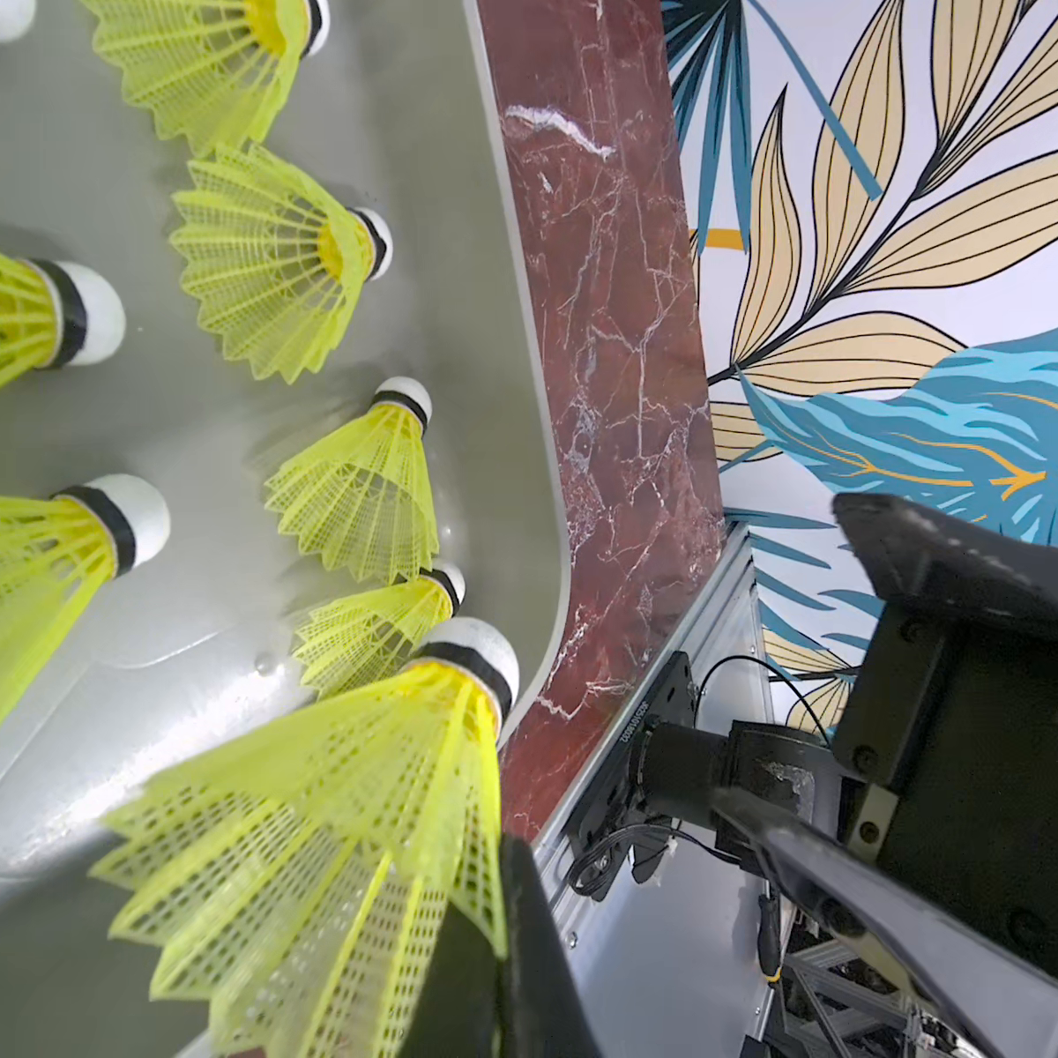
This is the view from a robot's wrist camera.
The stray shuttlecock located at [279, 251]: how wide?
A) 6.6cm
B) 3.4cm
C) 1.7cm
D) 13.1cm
A

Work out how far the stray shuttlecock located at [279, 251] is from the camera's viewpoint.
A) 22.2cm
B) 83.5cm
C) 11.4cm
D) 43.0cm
A

